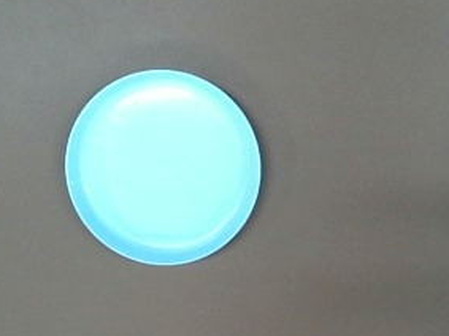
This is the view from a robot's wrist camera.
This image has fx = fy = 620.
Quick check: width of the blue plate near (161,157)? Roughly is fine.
19 cm.

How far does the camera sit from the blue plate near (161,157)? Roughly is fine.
59 cm.

